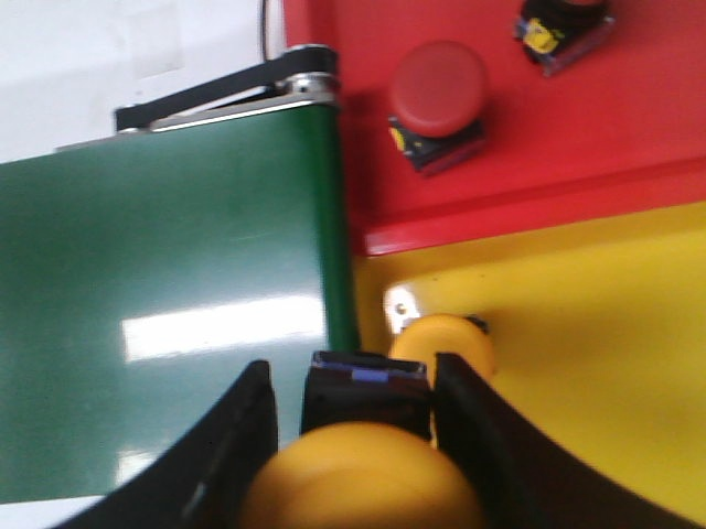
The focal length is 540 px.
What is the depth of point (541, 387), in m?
0.269
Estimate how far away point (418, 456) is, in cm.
8.6
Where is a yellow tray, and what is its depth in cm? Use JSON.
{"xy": [591, 305], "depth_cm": 26.9}
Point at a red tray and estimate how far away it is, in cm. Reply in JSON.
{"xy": [601, 138], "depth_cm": 27.4}
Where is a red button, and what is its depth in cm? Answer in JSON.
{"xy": [439, 82], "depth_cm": 21.3}
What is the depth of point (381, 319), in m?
0.275
